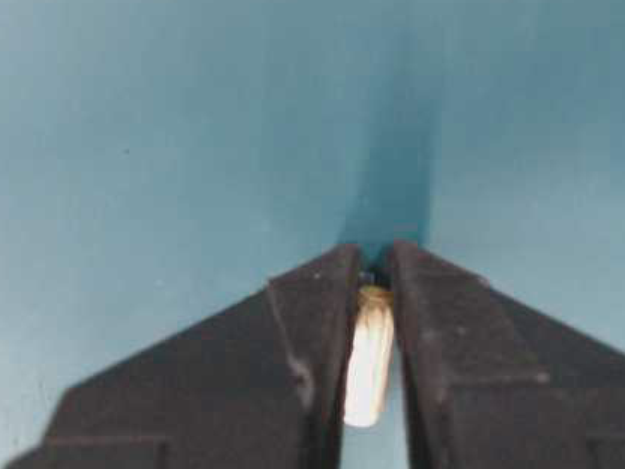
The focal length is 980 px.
Using depth, how far is pixel x=53, y=354 from pixel x=409, y=90? Report lengths in cm.
=> Approx. 7.1 centimetres
What distance is pixel x=275, y=197 from the camera at? Report lengths in cm.
=> Approx. 15.3 centimetres
the camera and pixel x=53, y=354 less than 40 centimetres apart?
=> Yes
Are the camera and pixel x=84, y=194 separated by more than 9 centimetres?
=> Yes
What's the camera's distance to pixel x=616, y=302? Report lengths in cm.
=> Approx. 15.9 centimetres
Taking 30 centimetres as the threshold, is pixel x=409, y=90 beyond it from the camera?
=> No
How distant is pixel x=78, y=157 from pixel x=275, y=197? Report lengths in cm.
=> Approx. 3.1 centimetres
does pixel x=90, y=202 exceed 30 centimetres in distance from the camera
=> No
